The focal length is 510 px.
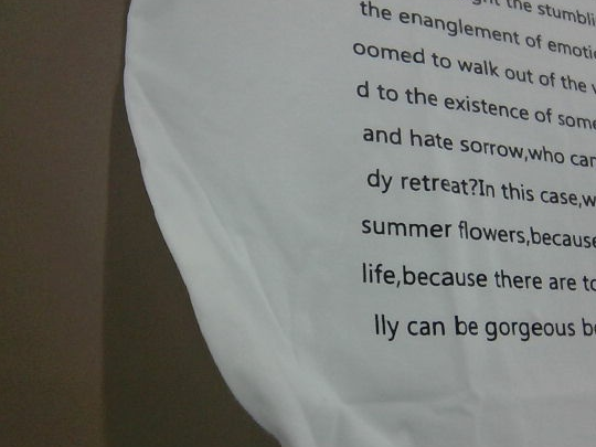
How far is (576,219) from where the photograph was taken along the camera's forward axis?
27.2 centimetres

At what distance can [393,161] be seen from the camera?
0.809 ft

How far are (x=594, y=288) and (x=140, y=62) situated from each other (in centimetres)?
24.6

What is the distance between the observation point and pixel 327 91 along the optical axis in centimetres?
24.5

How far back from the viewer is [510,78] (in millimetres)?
280

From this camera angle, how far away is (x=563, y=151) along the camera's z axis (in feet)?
0.919

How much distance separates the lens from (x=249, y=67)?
23.5cm

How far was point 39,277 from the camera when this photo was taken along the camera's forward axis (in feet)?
0.622

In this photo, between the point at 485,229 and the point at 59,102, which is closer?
the point at 59,102

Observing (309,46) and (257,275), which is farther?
(309,46)

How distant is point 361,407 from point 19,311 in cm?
13.9

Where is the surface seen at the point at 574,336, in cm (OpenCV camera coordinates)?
(13.6, 5.5, 25.5)

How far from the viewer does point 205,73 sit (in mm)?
228

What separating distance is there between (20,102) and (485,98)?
0.722 ft

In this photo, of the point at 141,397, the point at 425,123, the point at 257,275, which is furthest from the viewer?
the point at 425,123

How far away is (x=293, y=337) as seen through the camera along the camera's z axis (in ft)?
0.693

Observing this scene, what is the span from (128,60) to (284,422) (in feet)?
0.525

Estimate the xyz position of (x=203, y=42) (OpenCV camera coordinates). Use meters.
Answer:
(-0.042, -0.081, 0.231)

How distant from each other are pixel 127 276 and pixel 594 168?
9.78 inches

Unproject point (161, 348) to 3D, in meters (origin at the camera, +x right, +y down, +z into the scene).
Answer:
(-0.053, 0.048, 0.197)

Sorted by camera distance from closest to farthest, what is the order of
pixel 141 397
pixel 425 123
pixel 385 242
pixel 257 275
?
pixel 141 397
pixel 257 275
pixel 385 242
pixel 425 123

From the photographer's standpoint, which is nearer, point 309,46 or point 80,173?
point 80,173
